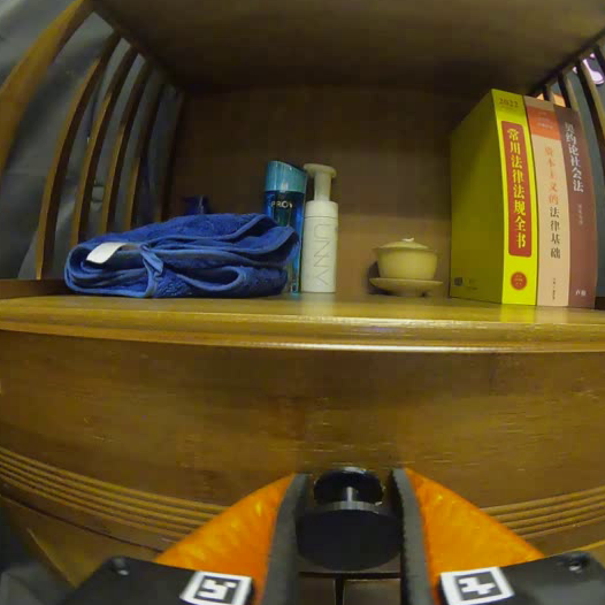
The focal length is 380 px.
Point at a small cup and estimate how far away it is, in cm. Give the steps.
Pixel: (405, 258)
Endpoints: (377, 259), (437, 259)
Apparent size = 437 - 377 = 60 px
Actual size ≈ 7.0 cm
Distance = focal length * actual size / apparent size = 380 * 7.0 / 60 = 44.3 cm
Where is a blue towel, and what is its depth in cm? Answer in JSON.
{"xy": [216, 254], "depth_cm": 24.9}
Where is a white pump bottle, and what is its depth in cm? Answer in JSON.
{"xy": [319, 237], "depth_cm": 45.1}
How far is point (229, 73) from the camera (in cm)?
40.3
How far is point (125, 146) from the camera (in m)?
0.33
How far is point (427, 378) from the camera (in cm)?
14.7
